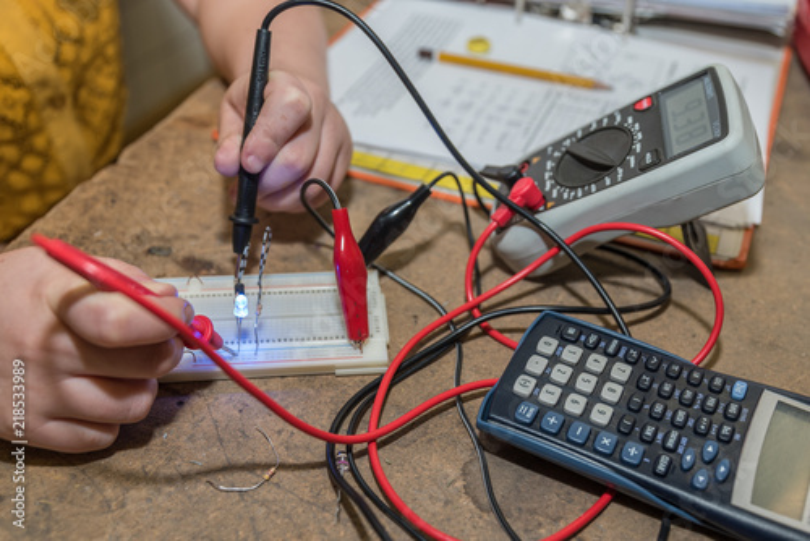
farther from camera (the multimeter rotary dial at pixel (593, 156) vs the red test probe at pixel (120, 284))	The multimeter rotary dial.
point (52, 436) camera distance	48.1 cm.
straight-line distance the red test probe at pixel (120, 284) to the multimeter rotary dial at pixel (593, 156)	28.4 cm.
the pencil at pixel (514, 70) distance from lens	75.9 cm.
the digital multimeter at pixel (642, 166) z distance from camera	54.4 cm.
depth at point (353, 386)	52.8 cm.
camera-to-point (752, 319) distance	56.7 cm.
